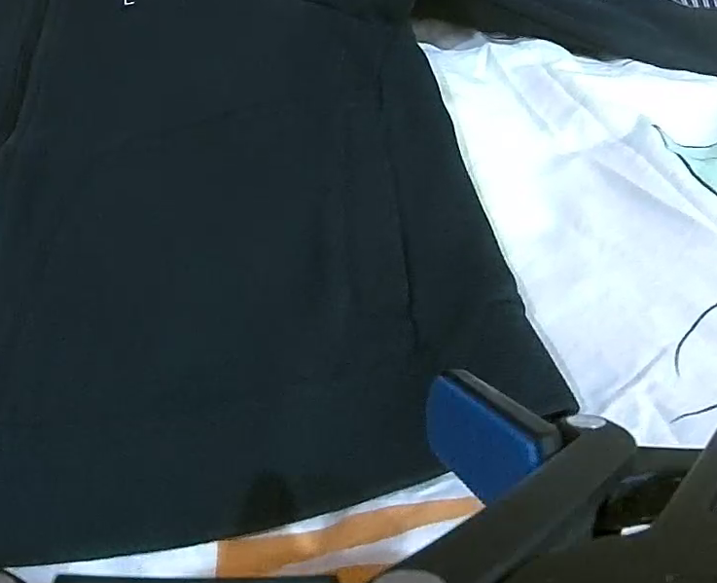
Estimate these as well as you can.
In this image, the depth of point 468,2 is roughly 0.391 metres.
Point 555,313 sits 0.273 metres from the camera.
The distance from the camera to point 303,484 is 0.216 metres.
Comparing how far point 626,297 and point 178,70 are from the camera, the nearer is point 626,297.
In camera coordinates, point 134,84 has a depth of 0.360 metres.
In the real scene, point 134,84 and point 303,484 are separated by 0.244 metres, point to point.
Point 243,65 lies at roughly 0.373 metres from the camera.
